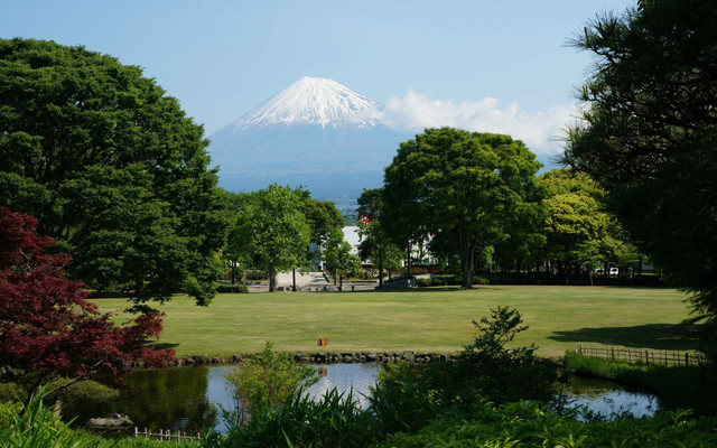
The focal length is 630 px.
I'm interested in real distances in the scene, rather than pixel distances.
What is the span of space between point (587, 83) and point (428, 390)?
10667mm

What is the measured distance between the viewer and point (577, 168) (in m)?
17.0

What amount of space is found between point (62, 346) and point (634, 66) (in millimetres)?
14942

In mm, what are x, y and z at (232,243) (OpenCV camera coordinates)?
(-13590, 2114, 67438)

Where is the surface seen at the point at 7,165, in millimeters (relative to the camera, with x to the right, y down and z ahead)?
(-13469, -2256, 23984)

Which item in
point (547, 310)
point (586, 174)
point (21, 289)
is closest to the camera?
point (21, 289)

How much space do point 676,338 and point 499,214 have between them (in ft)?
93.7

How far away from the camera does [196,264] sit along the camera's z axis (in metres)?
28.3

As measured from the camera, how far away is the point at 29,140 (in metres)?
22.8

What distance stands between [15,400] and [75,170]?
10629 mm

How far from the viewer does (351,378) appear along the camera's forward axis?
2280cm

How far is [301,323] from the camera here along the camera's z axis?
36906 mm

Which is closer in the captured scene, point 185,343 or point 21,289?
point 21,289

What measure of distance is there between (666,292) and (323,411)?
184ft

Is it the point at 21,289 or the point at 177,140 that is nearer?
the point at 21,289

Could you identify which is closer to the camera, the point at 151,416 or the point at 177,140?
the point at 151,416

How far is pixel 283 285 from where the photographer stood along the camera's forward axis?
78.9m

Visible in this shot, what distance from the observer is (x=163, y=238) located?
84.9 ft

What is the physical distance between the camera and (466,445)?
18.3 feet

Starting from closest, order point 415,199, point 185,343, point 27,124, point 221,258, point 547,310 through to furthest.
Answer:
point 27,124
point 185,343
point 547,310
point 415,199
point 221,258

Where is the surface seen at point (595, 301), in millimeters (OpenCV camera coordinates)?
(17842, 5863, 47094)

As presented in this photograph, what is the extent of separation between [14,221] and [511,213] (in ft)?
153

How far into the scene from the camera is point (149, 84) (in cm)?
3030
